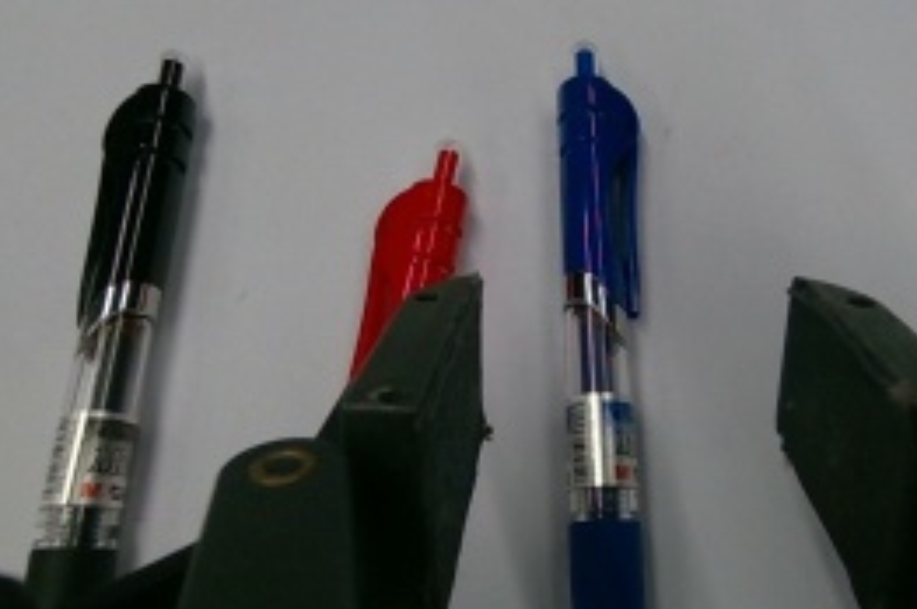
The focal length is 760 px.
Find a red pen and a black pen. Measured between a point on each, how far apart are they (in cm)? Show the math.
Red pen: pixel (418, 232), depth ≈ 14.0 cm
Black pen: pixel (148, 131), depth ≈ 14.8 cm
Difference in the image plane ≈ 5.8 cm
Depth difference = 14.8 - 14.0 = 0.8 cm
Straight-line distance = √(difference in the image plane² + depth difference²) = √(5.8² + 0.8²) = 5.9 cm
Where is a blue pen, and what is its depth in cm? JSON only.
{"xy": [600, 113], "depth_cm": 15.2}
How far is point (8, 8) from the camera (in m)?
0.17
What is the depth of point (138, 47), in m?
0.17
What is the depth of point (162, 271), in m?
0.14
